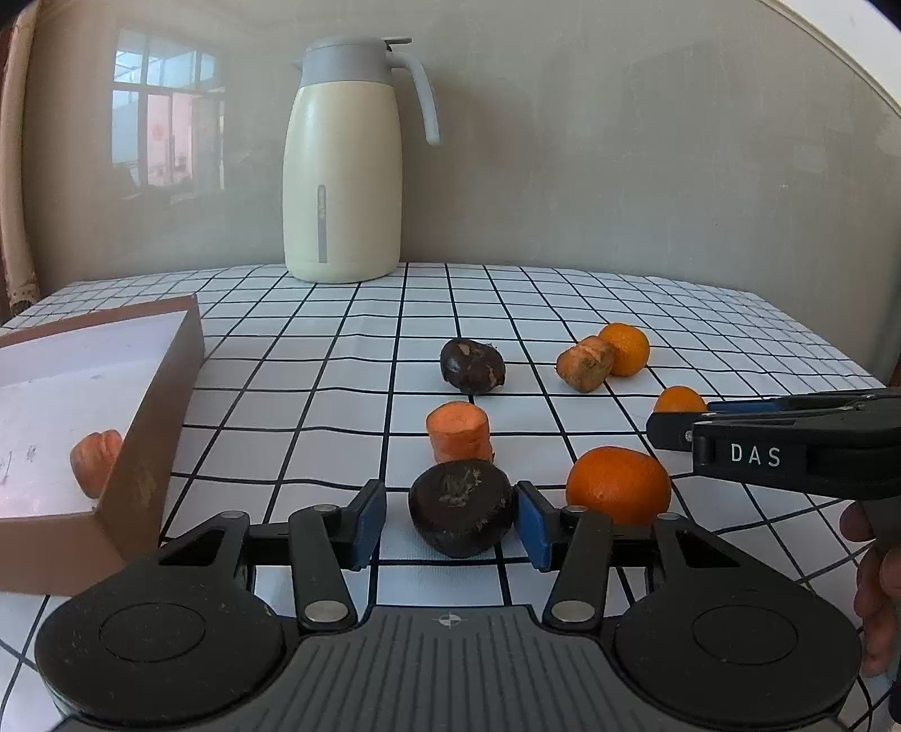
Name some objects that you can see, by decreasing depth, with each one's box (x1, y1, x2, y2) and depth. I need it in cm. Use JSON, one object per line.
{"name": "cream thermos jug", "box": [283, 37, 440, 283], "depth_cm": 37.1}
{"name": "orange fruit", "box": [599, 323, 650, 377], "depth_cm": 26.5}
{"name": "brown vegetable chunk", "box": [556, 336, 615, 393], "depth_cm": 24.4}
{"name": "orange fruit", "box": [653, 386, 707, 412], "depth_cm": 21.3}
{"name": "orange carrot piece", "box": [426, 401, 493, 463], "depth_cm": 18.0}
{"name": "orange fruit", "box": [566, 447, 671, 525], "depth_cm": 14.1}

